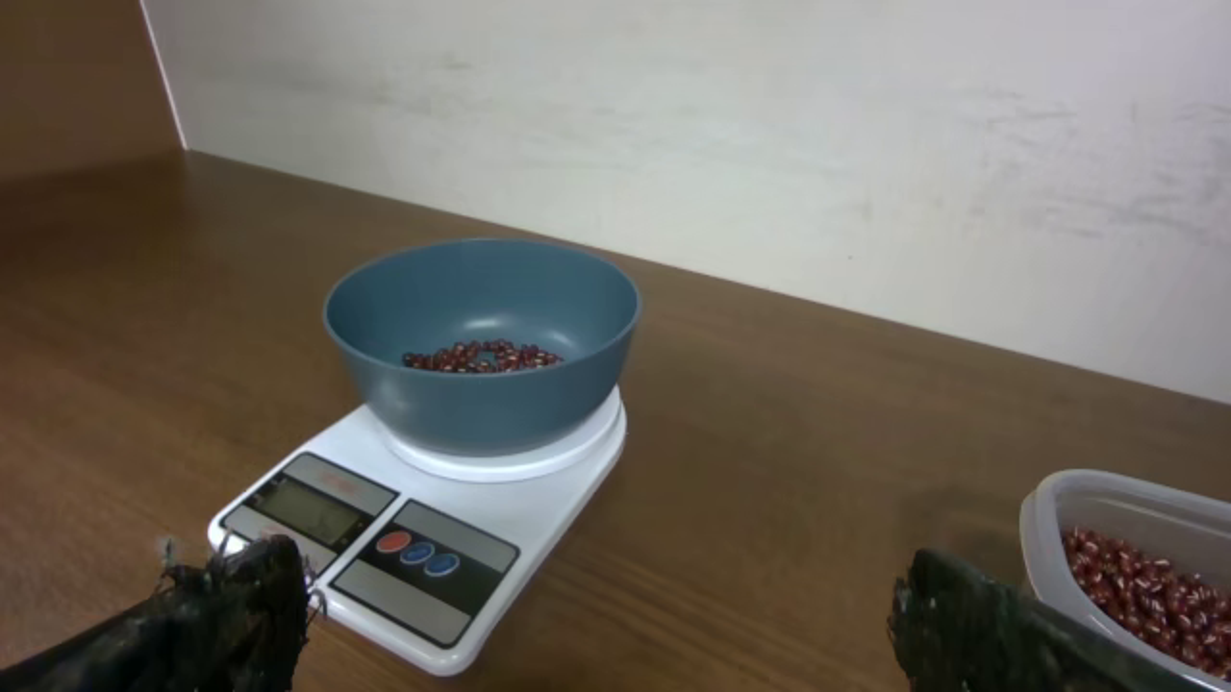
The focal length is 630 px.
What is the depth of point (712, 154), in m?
0.601
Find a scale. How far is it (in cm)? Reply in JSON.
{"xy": [426, 529], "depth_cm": 30.0}
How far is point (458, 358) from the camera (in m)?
0.397
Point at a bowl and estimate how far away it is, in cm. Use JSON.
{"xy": [524, 291], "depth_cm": 41.5}
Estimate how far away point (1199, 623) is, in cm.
26.1
